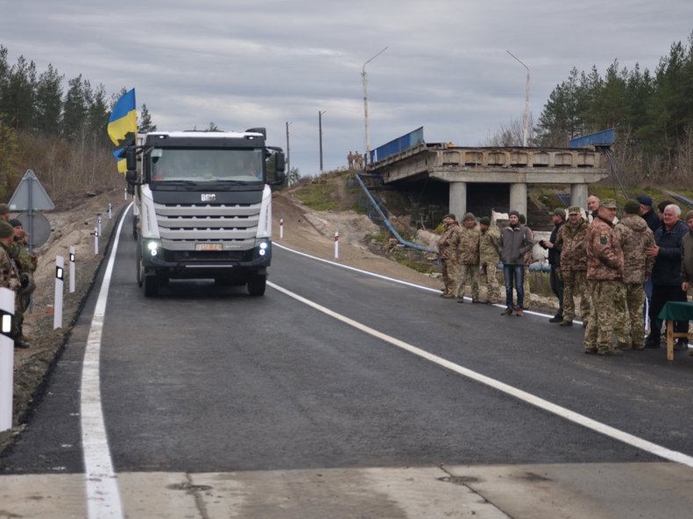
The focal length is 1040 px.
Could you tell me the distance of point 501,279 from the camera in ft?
103

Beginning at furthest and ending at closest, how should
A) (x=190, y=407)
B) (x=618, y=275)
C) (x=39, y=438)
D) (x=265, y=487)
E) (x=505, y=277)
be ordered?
1. (x=505, y=277)
2. (x=618, y=275)
3. (x=190, y=407)
4. (x=39, y=438)
5. (x=265, y=487)

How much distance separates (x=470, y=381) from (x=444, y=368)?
841mm

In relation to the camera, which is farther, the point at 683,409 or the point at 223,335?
the point at 223,335

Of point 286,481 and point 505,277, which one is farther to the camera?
point 505,277

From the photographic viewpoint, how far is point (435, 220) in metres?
51.0

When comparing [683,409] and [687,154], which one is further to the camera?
[687,154]

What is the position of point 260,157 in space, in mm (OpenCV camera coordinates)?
(-1610, -1906, 19448)

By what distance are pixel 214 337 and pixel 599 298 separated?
17.1 ft

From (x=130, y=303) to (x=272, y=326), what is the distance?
4338 millimetres

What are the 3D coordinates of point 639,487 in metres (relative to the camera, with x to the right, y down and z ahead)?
(1.91, 1.49, 6.81)

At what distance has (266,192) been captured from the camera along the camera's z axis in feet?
64.2

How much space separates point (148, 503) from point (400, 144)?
43.9 metres

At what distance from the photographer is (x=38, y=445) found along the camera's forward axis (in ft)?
25.1

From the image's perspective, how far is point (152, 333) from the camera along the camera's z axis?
48.3ft

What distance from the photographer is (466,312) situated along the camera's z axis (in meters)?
18.5

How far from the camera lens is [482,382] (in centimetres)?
1090

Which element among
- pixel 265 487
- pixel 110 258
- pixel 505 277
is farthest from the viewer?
pixel 110 258

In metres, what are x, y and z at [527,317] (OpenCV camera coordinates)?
(3.13, 1.00, 17.98)

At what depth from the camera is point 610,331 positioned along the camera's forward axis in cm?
1312

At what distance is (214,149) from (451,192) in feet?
81.3

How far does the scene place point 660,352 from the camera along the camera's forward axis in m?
13.7

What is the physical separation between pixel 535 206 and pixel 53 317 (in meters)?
37.3
